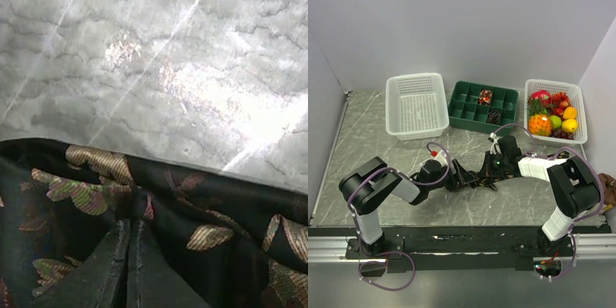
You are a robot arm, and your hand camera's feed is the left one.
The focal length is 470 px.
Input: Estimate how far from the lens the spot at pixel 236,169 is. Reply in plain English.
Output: I'd estimate 13.6 cm.
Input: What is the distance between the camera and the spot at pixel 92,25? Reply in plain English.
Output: It's roughly 15.1 cm from the lens.
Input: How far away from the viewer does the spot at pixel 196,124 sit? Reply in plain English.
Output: About 13.9 cm from the camera.
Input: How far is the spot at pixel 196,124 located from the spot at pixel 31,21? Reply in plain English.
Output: Roughly 7.2 cm in a straight line.
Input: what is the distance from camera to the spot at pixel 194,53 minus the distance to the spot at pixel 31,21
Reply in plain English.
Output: -3.1 cm, approximately.
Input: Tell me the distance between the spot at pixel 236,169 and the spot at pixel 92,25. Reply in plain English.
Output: Around 6.5 cm.
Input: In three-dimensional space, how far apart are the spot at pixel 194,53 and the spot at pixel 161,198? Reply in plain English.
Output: Around 4.3 cm.
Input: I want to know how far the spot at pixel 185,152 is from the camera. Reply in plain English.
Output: Maybe 14.4 cm.
